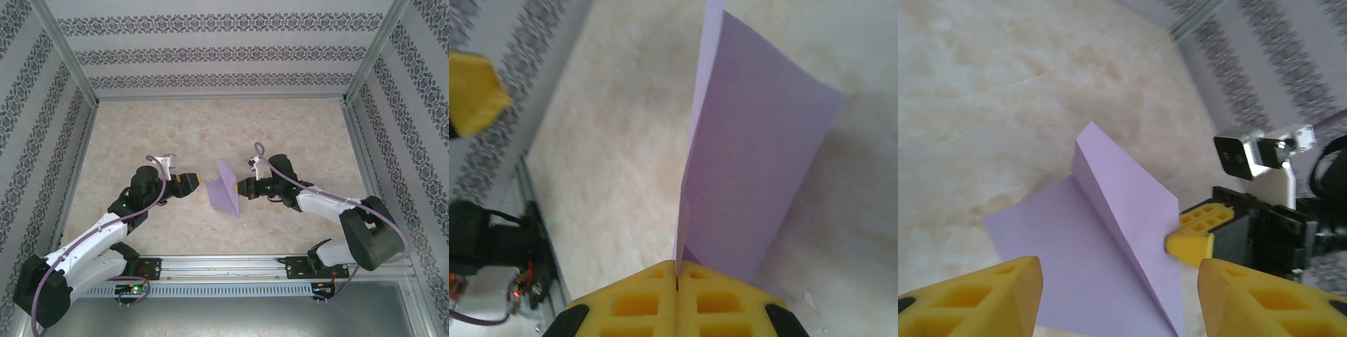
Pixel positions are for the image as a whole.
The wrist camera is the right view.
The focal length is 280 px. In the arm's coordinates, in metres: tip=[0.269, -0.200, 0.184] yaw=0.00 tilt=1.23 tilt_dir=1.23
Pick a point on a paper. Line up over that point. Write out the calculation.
Paper: pixel (1073, 260)
Where the gripper would land: (955, 322)
Gap right in the image: about 0.086 m
Gap up in the image: about 0.062 m
Image right, in the arm's axes = (cos(yaw), sin(yaw)) = (cos(0.00), sin(0.00)) = (1.000, 0.000)
Image up, in the arm's axes = (-sin(yaw), cos(yaw)) = (0.000, 1.000)
Move = gap right * image right + gap up * image up = 0.086 * (1.000, 0.000) + 0.062 * (0.000, 1.000) = (0.086, 0.062) m
Goal = tip + move = (0.269, -0.200) + (0.086, 0.062) = (0.355, -0.138) m
Length of the move = sqrt(0.086^2 + 0.062^2) = 0.106 m
Lined up already (within 0.02 m)? 0.106 >= 0.02, so no
